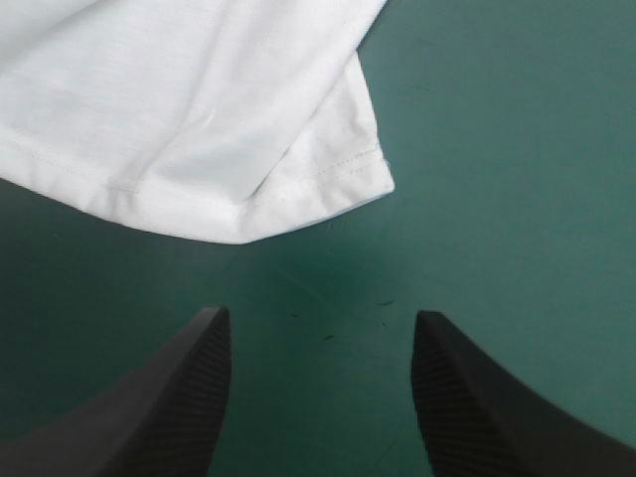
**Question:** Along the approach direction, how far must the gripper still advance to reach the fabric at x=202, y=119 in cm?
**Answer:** about 12.0 centimeters

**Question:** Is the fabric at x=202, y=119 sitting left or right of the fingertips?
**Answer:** left

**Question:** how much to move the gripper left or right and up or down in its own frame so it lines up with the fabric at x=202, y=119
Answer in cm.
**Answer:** left 5.3 centimeters; up 3.5 centimeters

